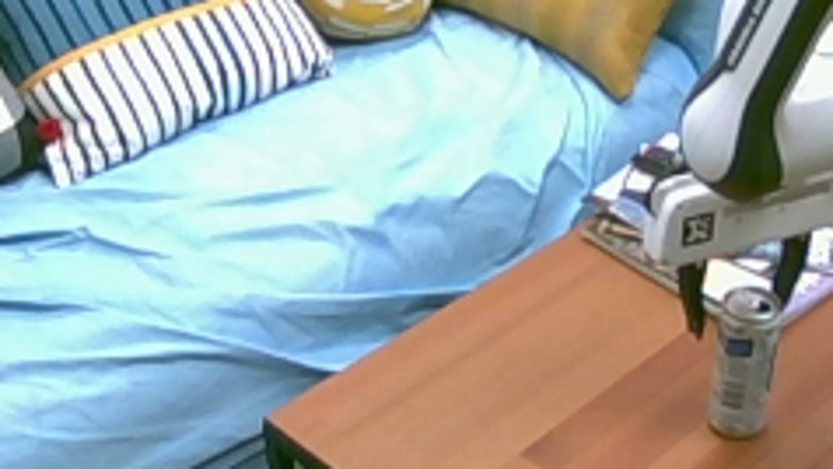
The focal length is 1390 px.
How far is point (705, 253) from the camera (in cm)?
122.0
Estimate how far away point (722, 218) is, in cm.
120.9
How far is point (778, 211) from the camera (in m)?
1.228
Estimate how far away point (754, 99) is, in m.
0.985
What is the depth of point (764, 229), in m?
1.233
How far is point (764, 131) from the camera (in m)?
0.998
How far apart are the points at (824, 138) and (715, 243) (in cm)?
20.7
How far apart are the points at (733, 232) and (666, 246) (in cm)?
6.6
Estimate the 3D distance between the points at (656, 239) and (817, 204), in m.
0.157
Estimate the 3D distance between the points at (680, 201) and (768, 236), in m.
0.109
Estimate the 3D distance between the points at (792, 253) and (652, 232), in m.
0.154
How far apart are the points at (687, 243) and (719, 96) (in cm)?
21.7
